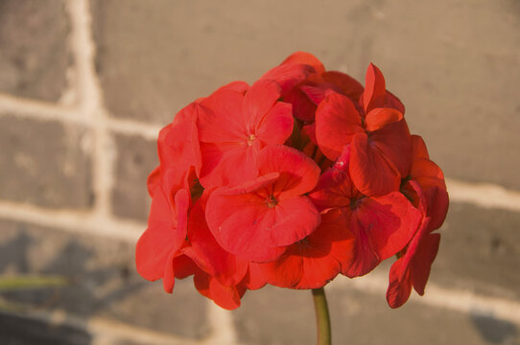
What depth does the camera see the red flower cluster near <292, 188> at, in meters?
0.236 m

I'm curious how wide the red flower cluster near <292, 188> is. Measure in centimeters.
10.3 cm

